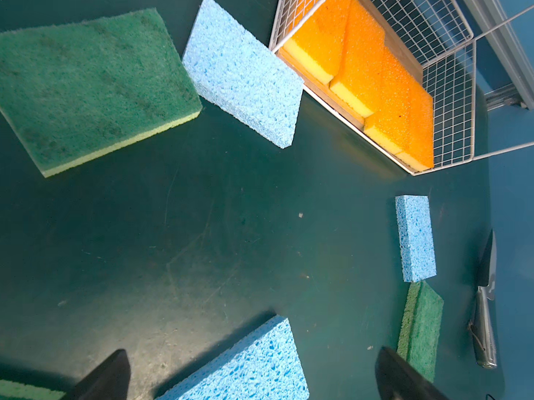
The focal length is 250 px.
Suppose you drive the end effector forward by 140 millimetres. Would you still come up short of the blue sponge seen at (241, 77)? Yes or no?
Yes.
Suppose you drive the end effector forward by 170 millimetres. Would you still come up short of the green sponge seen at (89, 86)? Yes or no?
No.
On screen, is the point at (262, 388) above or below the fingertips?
Below.
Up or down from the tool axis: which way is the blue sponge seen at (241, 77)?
Up.
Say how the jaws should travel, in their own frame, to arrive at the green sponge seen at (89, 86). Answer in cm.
10.1 centimetres to the left, 8.3 centimetres up, 10.6 centimetres forward.
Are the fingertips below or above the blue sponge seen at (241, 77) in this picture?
Below.
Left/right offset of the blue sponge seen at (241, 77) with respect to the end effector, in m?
0.011 metres to the left.
